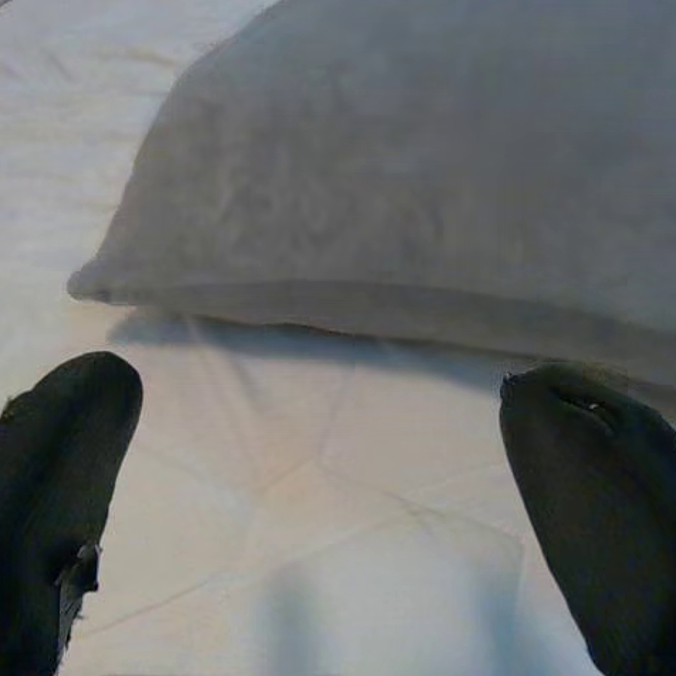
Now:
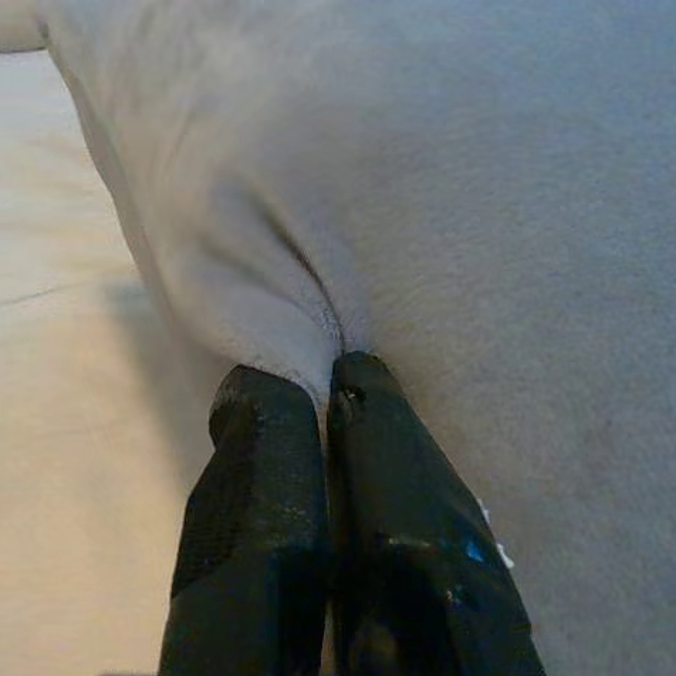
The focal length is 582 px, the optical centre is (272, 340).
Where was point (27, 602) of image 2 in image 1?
[194, 414]
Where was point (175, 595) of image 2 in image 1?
on the gripper
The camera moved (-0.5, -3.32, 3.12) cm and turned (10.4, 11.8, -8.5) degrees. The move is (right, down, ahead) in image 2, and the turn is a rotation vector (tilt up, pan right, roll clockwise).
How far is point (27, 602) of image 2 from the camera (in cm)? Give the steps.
Same point in image 1: (194, 414)
Lens distortion: small
Without the rotation = (194, 414) rotated by (-10.4, -11.8, 8.5) degrees = (41, 509)
Disparity in y = 509 - 602 = -93 px
Pixels from centre = 509 - 340 = 169 px
Depth = (focal length * move down - pixels from centre * move ahead) / disparity = (582 * (-3.32) - 169 * 3.12) / (-93) = (-1932.24 - 527.28) / (-93) = -2459.52 / (-93) = 26.4 cm
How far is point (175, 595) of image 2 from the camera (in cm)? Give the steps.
Same point in image 1: it moves with the camera, so can't triangulate
Depth by eye ≈ 5.9 cm
